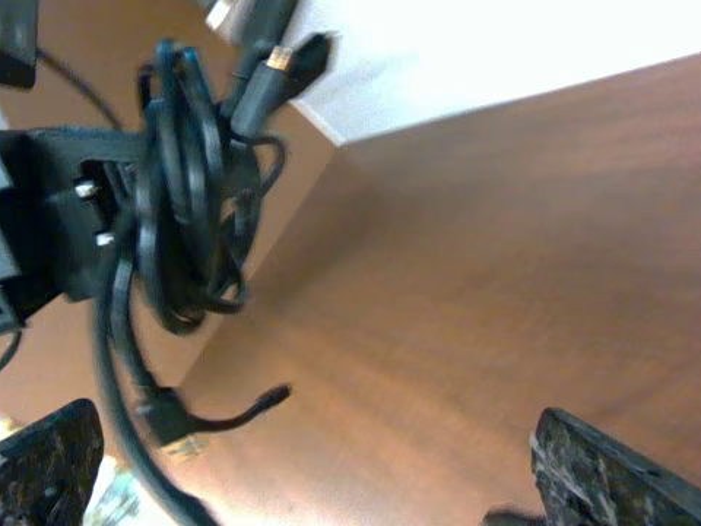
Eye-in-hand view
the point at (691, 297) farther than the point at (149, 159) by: 23 centimetres.
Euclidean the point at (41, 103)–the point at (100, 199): 81 centimetres.
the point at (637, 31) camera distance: 50 centimetres.
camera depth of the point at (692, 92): 46 centimetres.
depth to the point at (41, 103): 80 centimetres.
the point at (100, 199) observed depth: 18 centimetres.
